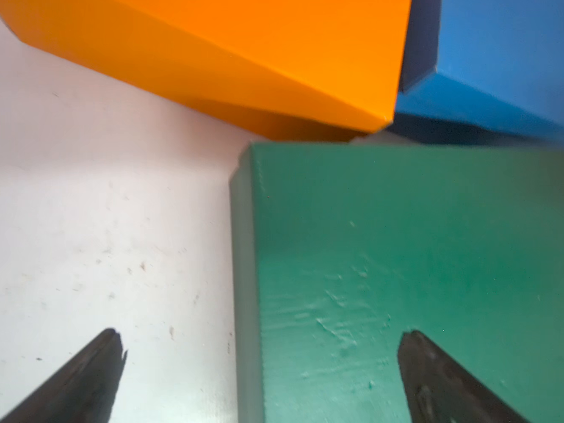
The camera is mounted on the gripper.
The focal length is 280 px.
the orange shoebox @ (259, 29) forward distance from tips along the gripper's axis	174 mm.
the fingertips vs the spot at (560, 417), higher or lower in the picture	Higher.
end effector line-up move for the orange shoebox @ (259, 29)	Right: 3 mm, up: 89 mm.
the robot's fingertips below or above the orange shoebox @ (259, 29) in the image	Below.
